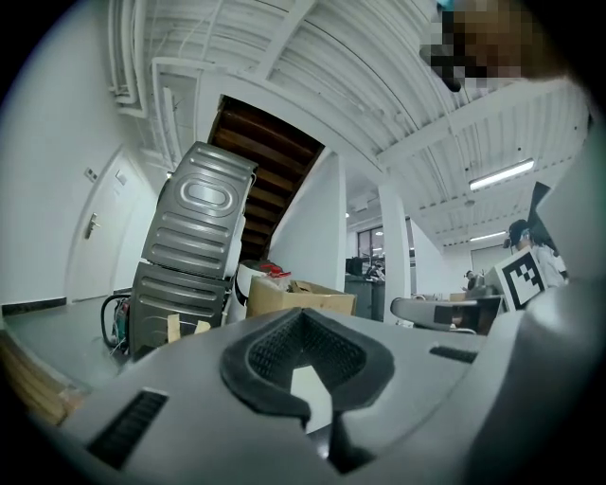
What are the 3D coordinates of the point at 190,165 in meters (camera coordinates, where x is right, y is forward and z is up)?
(-0.691, 0.692, 0.467)

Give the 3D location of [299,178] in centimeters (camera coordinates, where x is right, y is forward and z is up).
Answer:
(-3.8, 185.6, 84.6)

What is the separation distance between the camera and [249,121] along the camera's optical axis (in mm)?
1196

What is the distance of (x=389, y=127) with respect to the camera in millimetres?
1264

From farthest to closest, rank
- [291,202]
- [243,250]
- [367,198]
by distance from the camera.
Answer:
[367,198], [243,250], [291,202]

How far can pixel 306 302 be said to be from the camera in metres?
0.671

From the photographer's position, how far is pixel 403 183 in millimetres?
2094

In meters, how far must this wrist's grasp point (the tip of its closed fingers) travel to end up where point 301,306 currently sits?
0.607

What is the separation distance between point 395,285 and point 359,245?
3.427 metres

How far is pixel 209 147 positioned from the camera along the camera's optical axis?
0.766 meters

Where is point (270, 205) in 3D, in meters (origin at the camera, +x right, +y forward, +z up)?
(-0.468, 2.020, 0.517)

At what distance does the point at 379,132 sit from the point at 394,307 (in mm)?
2025

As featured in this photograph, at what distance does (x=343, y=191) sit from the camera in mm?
1389

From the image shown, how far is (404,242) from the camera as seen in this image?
1517 mm

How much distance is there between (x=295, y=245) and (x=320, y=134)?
4.365 feet

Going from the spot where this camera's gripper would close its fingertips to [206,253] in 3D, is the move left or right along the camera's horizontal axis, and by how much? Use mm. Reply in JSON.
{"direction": "left", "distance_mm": 528}

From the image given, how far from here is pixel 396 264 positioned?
148.2 centimetres

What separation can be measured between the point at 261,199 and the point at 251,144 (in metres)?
0.717

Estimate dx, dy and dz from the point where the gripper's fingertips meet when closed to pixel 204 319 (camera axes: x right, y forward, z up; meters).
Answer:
(-0.527, 0.508, -0.369)

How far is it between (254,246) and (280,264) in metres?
0.810

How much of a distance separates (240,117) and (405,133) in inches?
75.08

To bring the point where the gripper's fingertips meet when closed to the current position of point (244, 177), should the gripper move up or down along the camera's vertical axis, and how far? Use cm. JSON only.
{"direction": "up", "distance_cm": 48.0}

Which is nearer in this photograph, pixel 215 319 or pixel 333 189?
pixel 215 319

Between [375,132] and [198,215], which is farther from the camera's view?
[375,132]

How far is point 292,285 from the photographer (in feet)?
3.679

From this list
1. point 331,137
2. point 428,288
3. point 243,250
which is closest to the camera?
point 331,137
